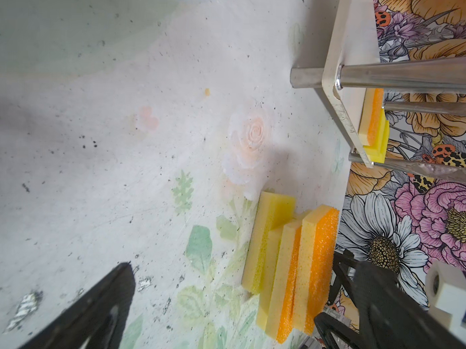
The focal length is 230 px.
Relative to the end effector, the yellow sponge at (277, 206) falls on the right.
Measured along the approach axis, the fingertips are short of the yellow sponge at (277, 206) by 16.2 cm.
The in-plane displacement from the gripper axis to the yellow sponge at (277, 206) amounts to 3.8 cm to the right and 10.1 cm down.
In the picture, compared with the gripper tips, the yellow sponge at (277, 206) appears higher.
